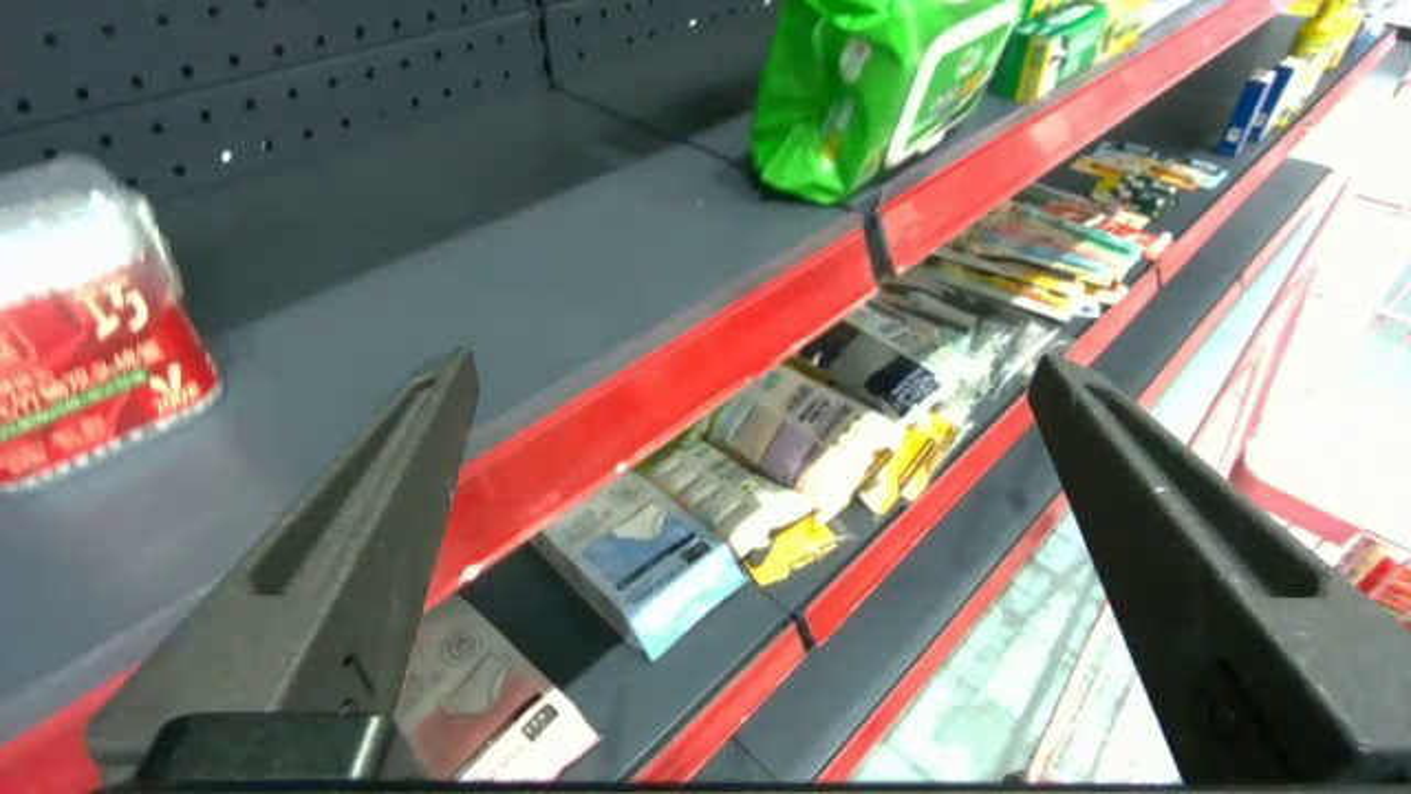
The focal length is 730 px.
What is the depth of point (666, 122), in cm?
51.9
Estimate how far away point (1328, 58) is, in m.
1.51
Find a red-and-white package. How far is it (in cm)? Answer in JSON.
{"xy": [89, 309], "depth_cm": 25.4}
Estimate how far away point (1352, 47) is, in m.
1.74
